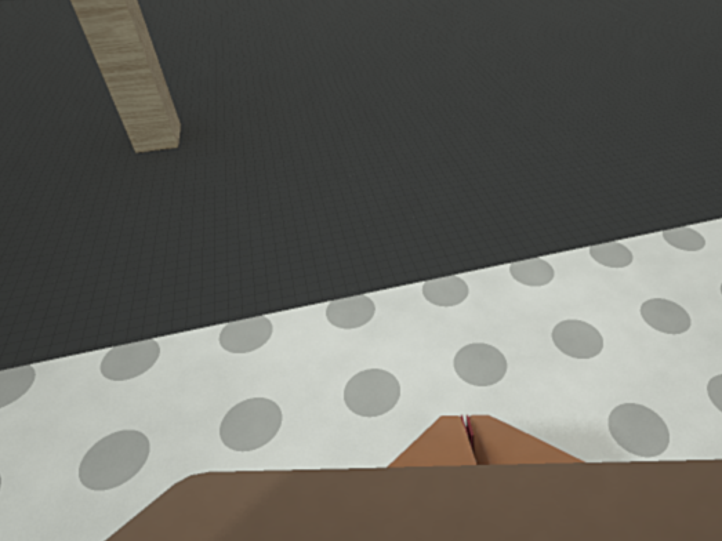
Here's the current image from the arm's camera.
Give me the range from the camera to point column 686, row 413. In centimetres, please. 23.0 cm
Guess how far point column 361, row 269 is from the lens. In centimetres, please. 149.9 cm
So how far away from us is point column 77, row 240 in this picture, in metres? 1.711 m
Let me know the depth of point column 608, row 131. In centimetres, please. 200.5 cm
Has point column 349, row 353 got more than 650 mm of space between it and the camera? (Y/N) N
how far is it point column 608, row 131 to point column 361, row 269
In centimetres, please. 129.5 cm
